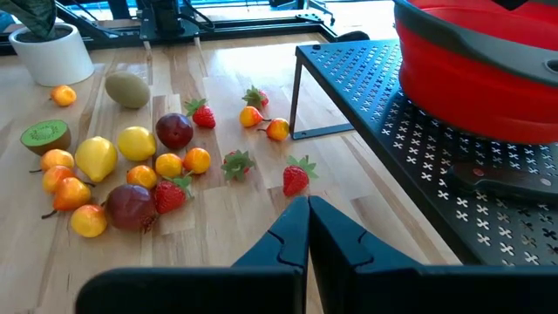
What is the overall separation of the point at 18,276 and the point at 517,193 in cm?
40.1

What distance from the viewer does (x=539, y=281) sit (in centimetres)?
3.5

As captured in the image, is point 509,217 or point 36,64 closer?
point 509,217

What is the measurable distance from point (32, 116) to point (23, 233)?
227mm

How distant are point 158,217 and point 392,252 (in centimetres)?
29.7

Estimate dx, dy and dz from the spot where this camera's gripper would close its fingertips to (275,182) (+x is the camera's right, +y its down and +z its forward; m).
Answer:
(-0.023, 0.013, 0.245)

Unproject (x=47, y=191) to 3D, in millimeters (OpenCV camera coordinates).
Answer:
(-263, 37, 308)

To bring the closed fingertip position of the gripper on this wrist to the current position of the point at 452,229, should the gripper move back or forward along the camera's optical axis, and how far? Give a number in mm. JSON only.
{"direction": "forward", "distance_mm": 48}

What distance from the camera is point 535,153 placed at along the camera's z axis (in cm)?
20.5

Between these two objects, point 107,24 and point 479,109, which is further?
point 107,24

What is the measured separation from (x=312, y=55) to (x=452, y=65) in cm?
16.2

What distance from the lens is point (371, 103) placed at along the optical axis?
24.4 centimetres

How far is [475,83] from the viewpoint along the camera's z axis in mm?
176

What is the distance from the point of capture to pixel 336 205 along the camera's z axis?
0.334 meters

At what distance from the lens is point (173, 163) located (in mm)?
335

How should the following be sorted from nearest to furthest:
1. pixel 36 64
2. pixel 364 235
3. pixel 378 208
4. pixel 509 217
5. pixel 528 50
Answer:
pixel 364 235 → pixel 528 50 → pixel 509 217 → pixel 378 208 → pixel 36 64

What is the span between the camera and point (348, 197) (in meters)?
0.343

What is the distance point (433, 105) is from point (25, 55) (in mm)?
594

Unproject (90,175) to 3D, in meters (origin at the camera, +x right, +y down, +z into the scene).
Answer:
(-0.223, 0.021, 0.320)

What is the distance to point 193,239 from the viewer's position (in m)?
0.292

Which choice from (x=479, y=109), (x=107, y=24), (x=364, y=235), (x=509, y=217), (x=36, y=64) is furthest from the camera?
(x=107, y=24)

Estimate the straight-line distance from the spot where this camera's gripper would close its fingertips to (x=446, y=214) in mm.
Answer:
100

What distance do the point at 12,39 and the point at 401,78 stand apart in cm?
58.0

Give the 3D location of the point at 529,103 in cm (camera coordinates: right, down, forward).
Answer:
(14.7, -3.3, 16.8)

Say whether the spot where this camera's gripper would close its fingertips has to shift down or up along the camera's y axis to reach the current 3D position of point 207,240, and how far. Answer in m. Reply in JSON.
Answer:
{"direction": "down", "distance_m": 0.067}

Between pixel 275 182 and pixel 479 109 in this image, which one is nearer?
pixel 479 109

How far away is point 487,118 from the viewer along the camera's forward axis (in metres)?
0.190
